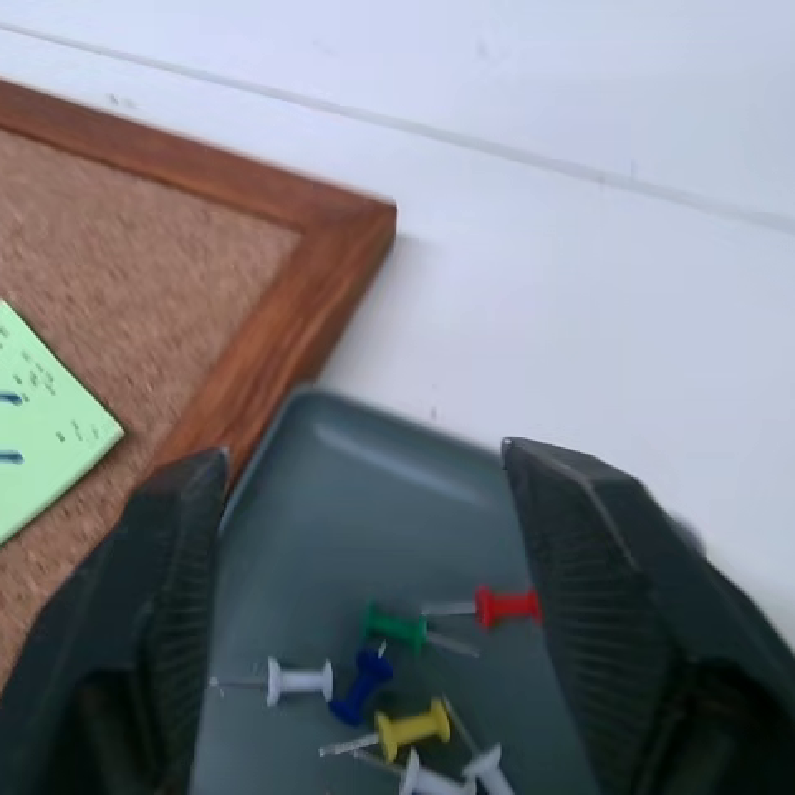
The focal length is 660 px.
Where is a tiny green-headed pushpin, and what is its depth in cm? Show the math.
Location: (409, 630)
Edge pixels: (365, 620), (475, 649)
Size in the image = sqrt((475 - 365)^2 + (649 - 620)^2) = 114 px
Real size ≈ 2.2 cm
Distance from the camera = focal length * real size / size in the image = 660 * 2.2 / 114 = 12.7 cm
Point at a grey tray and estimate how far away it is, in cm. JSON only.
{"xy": [418, 496], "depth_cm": 14.2}
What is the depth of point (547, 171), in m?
0.19
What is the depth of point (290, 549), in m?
0.14
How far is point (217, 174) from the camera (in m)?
0.18
